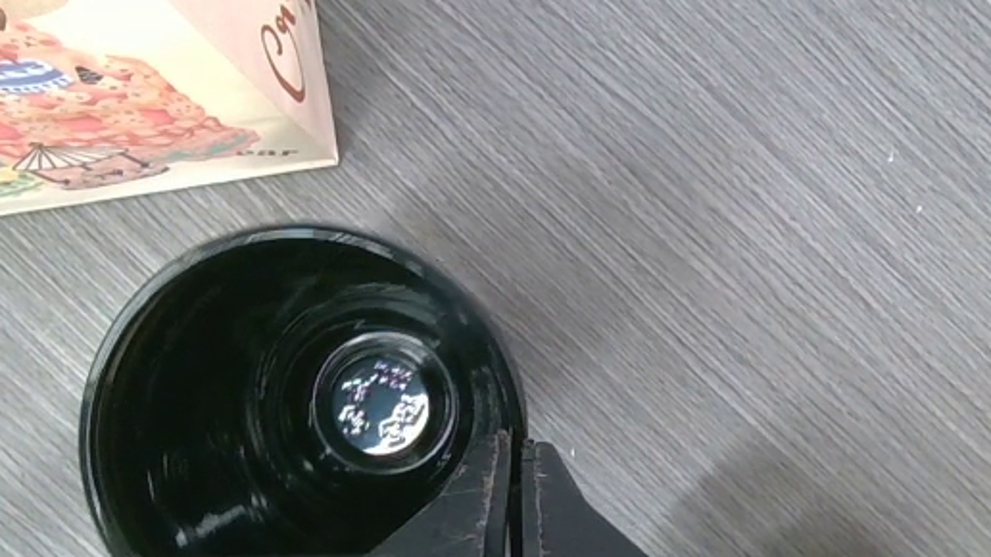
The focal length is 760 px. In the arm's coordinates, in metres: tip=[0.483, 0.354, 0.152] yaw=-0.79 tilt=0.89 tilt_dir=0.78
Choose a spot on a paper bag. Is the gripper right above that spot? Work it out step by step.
Paper bag: pixel (108, 52)
Where the gripper would land: (520, 421)
Offset right in the image ≈ -0.092 m
Offset up in the image ≈ 0.088 m
Image right, in the arm's axes = (cos(yaw), sin(yaw)) = (cos(-0.79), sin(-0.79)) = (0.704, -0.710)
Image up, in the arm's axes = (-sin(yaw), cos(yaw)) = (0.710, 0.704)
Move = offset right × image right + offset up × image up = -0.092 × (0.704, -0.710) + 0.088 × (0.710, 0.704) = (-0.002, 0.127) m
New position = tip + move = (0.483, 0.354) + (-0.002, 0.127) = (0.481, 0.481) m
Length of the move = √((-0.002)² + 0.127²) = 0.127 m
Lined up (within 0.02 m)? 0.127 ≥ 0.02, so no
